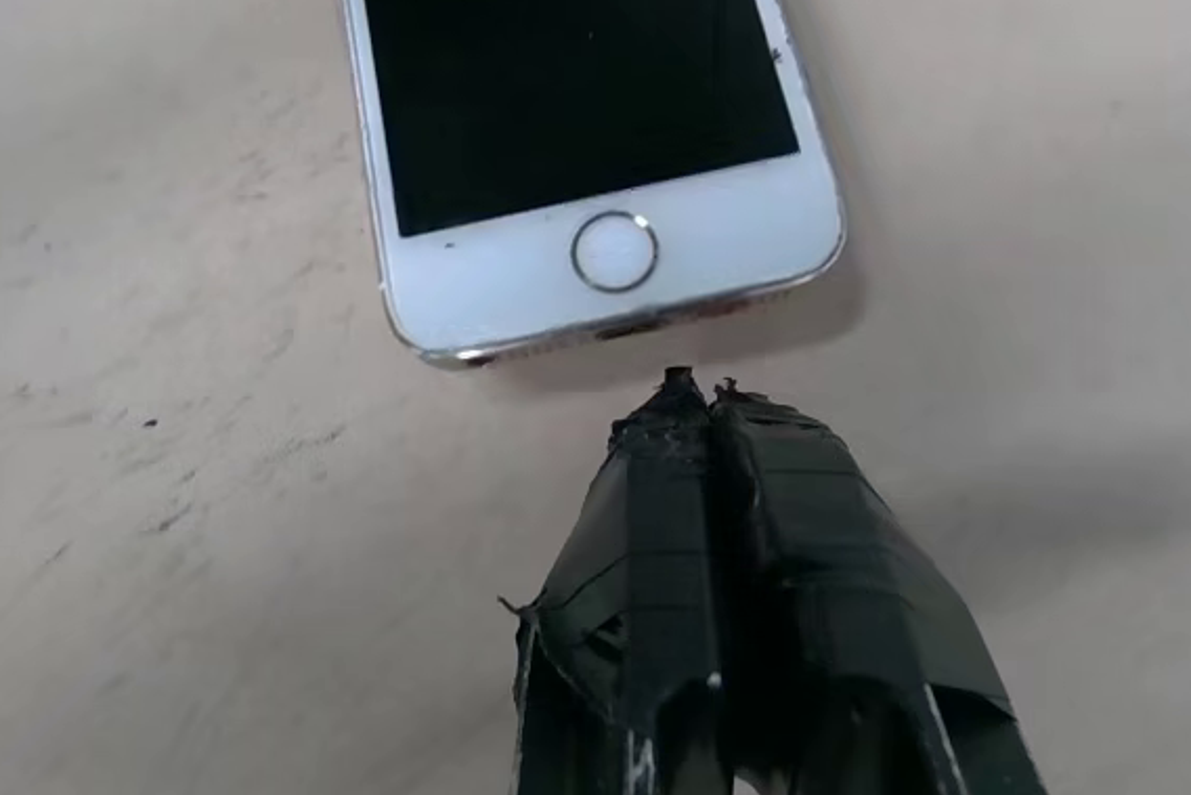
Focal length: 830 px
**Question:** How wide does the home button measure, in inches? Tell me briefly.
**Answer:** The real-world width of the home button is close to 0.4 inches.

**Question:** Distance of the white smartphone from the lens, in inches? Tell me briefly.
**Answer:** From the viewpoint of this photo, the white smartphone is 4.2 inches away.

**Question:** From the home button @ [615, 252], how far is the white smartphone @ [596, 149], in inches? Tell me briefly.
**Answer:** The real-world distance between the home button @ [615, 252] and the white smartphone @ [596, 149] is approximately 0.6 inches.

